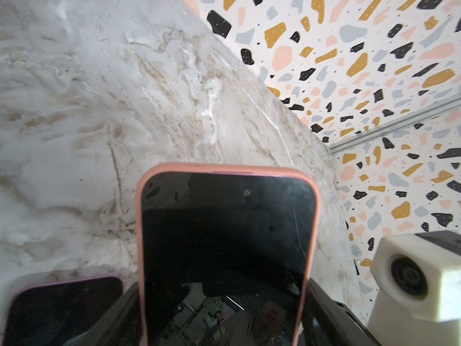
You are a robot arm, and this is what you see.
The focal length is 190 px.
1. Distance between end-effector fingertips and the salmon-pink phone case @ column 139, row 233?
5.0 cm
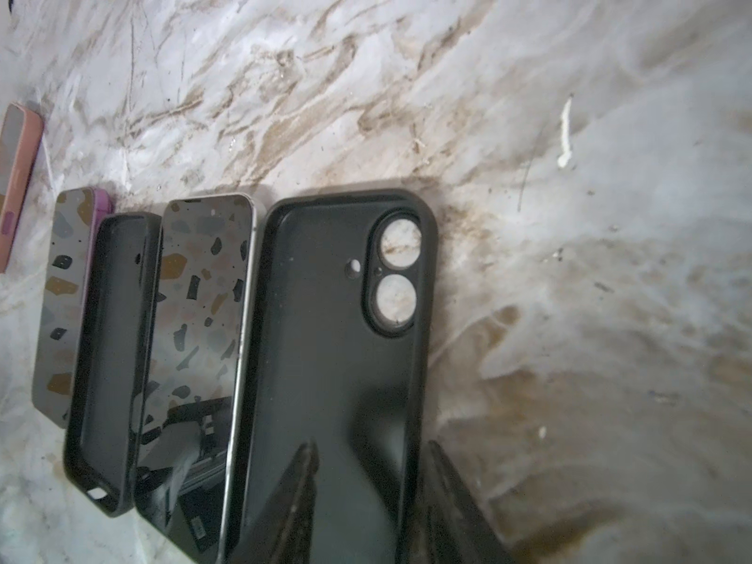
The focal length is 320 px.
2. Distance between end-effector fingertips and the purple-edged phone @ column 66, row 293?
23.9 cm
